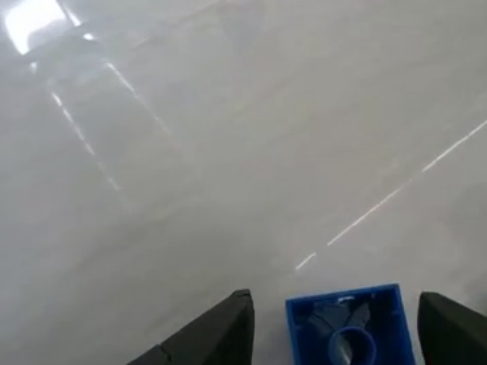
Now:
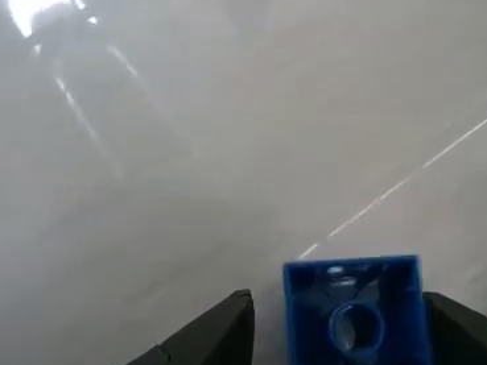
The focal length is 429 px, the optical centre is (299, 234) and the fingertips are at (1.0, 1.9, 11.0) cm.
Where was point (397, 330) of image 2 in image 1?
[387, 349]
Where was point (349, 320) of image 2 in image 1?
[345, 343]
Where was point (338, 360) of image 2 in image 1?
out of view
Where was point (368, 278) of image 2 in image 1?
[357, 301]
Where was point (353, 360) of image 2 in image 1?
out of view
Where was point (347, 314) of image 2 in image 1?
[343, 338]
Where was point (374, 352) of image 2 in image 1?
out of view
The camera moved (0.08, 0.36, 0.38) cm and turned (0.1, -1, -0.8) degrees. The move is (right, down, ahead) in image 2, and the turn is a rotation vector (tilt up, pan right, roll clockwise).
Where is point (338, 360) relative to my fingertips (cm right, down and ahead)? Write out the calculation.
Same point in image 1: out of view, so can't triangulate
Estimated depth ~ 10.2 cm
Right of the camera = (x - centre x) * depth / focal length = (338 - 299) * 10.2 / 429 = 0.9 cm
Down from the camera = (y - centre y) * depth / focal length = (360 - 234) * 10.2 / 429 = 3.0 cm
Offset = (right, down, depth) - fingertips = (0.9, 3.0, 10.2) - (1.0, 1.9, 11.0) = (-0.1, 1.1, -0.8) cm
Between the fingers? yes
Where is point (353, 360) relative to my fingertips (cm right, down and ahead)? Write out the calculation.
Same point in image 1: out of view, so can't triangulate
Estimated depth ~ 10.1 cm
Right of the camera = (x - centre x) * depth / focal length = (353 - 299) * 10.1 / 429 = 1.3 cm
Down from the camera = (y - centre y) * depth / focal length = (360 - 234) * 10.1 / 429 = 3.0 cm
Offset = (right, down, depth) - fingertips = (1.3, 3.0, 10.1) - (1.0, 1.9, 11.0) = (0.3, 1.1, -0.9) cm
Between the fingers? yes
